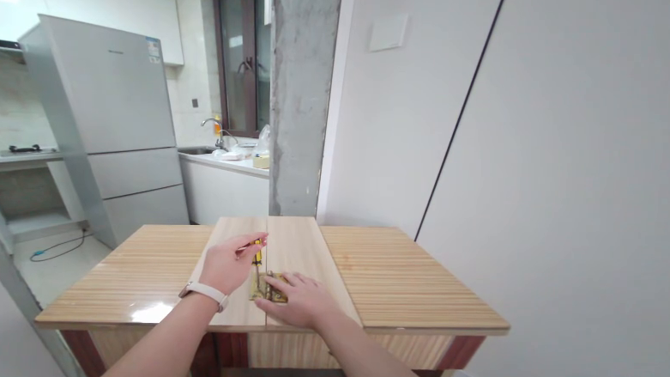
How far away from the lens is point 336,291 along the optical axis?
0.554 meters

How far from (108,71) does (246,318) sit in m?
1.620

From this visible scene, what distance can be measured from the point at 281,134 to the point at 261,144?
0.626m

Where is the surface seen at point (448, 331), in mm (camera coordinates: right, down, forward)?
(206, 354, 538)

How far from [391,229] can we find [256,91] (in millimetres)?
1689

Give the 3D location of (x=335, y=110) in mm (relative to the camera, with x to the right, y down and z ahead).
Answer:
(-8, -346, 967)

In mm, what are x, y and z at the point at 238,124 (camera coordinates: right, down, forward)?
(-830, -741, 2266)

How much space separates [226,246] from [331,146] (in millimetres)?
737

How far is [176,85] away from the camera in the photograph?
2.359 meters

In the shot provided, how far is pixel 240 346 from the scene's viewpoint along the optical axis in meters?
0.464

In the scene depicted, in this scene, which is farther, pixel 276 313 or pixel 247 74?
pixel 247 74

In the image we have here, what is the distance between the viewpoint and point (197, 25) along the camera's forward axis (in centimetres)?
199.9

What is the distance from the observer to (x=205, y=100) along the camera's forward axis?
86.73 inches

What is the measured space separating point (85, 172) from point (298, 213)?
1319 millimetres

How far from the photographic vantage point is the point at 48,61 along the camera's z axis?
3.246ft

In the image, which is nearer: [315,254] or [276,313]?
[276,313]

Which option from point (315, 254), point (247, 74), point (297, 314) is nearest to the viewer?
point (297, 314)

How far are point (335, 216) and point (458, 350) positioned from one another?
2.105ft

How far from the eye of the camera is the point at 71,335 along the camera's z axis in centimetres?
39.1

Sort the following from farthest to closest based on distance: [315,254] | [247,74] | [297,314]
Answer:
[247,74], [315,254], [297,314]

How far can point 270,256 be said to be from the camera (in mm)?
651

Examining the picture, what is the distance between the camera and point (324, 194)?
3.627ft
